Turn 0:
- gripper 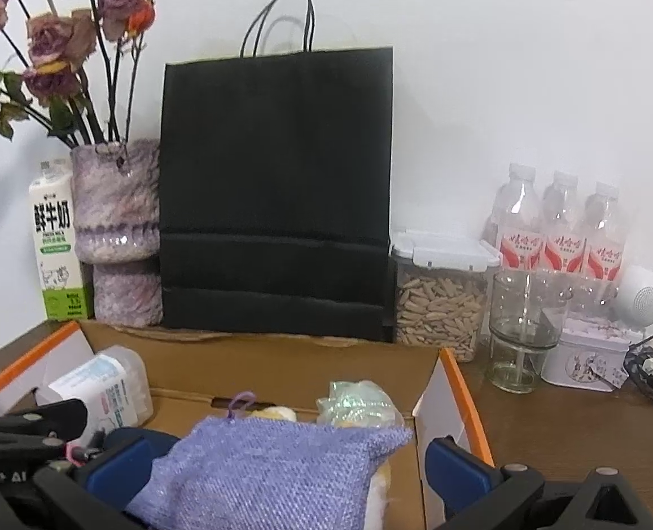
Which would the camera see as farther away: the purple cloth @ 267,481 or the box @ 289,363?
box
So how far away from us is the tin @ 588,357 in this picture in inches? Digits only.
15.3
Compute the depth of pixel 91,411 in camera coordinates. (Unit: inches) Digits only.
9.7
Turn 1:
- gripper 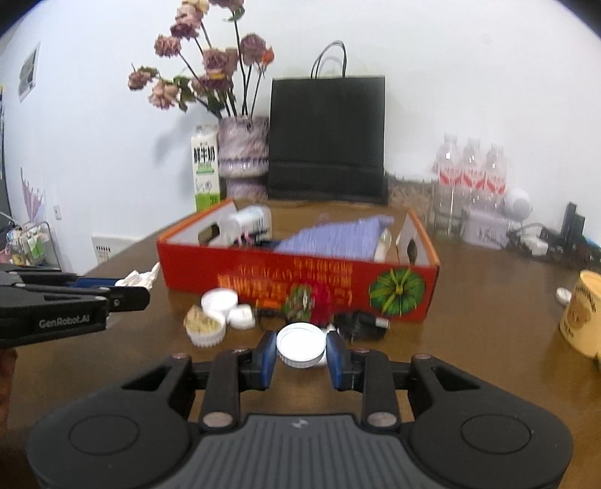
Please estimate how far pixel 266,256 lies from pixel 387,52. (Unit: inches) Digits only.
23.6
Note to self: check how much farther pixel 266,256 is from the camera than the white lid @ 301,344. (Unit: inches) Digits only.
6.0
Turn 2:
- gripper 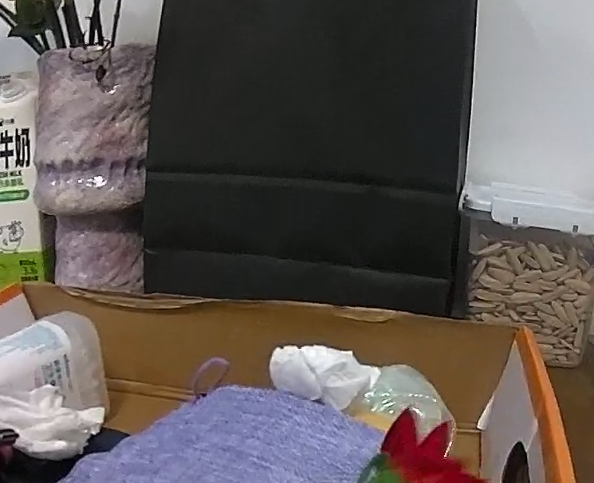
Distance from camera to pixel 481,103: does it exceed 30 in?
nope
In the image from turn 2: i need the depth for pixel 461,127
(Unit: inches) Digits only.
15.3
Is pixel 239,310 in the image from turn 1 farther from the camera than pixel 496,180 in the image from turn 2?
nope
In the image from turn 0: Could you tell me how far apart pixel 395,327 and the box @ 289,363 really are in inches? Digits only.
6.2
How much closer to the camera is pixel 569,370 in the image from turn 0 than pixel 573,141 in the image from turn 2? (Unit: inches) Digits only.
3.1
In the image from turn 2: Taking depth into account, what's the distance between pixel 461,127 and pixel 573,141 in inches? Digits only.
6.1
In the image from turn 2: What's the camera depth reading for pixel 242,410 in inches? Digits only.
9.0
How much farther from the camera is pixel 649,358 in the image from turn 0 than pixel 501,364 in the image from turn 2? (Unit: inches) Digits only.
4.5
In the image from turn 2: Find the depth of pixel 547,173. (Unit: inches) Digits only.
19.3
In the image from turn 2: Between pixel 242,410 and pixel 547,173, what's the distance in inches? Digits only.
14.9
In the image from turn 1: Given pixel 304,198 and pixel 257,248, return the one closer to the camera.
pixel 257,248
